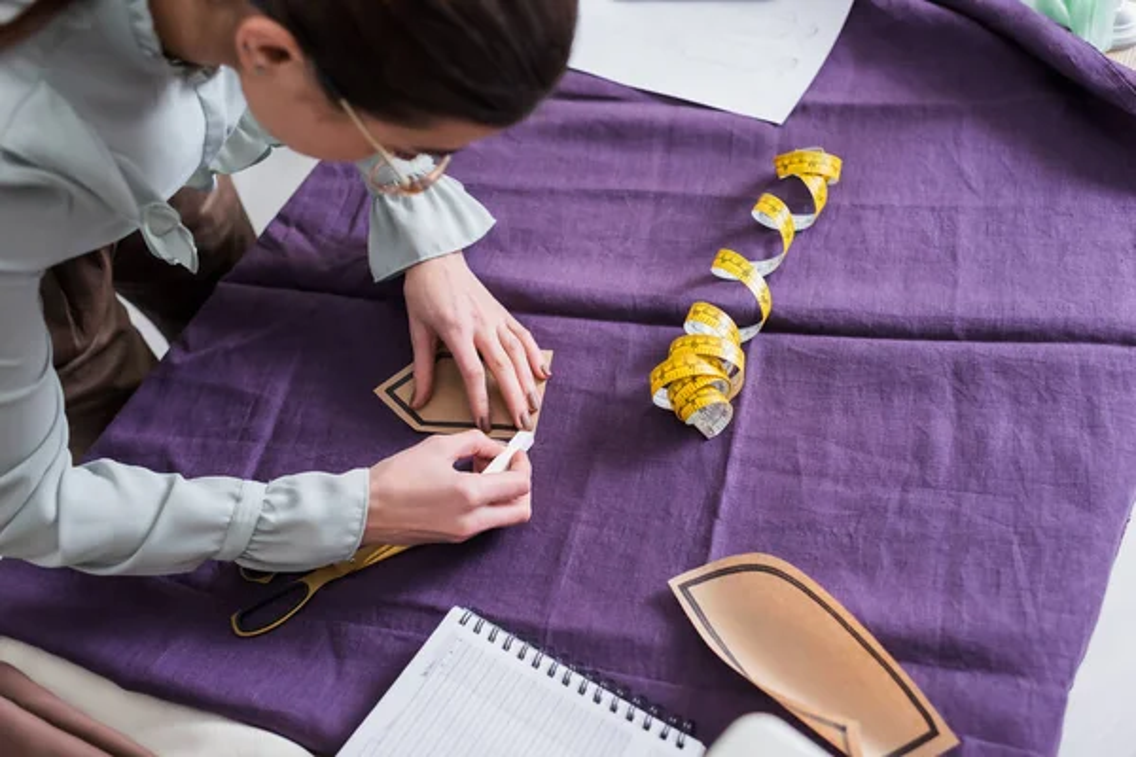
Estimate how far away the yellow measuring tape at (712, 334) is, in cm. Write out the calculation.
Opposite edges: (816, 149), (680, 422)
True size parallel to the image plane ≈ 28.0 cm
Apparent size = sqrt((816 - 680)^2 + (422 - 149)^2) = 305 px
Focal length ≈ 1000 px
Distance from the camera = focal length * true size / apparent size = 1000 * 28.0 / 305 = 91.8 cm
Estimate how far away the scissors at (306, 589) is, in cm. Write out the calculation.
Opposite edges: (242, 578), (408, 548)
True size parallel to the image plane ≈ 14.0 cm
Apparent size = sqrt((408 - 242)^2 + (578 - 548)^2) = 169 px
Distance from the camera = focal length * true size / apparent size = 1000 * 14.0 / 169 = 82.8 cm
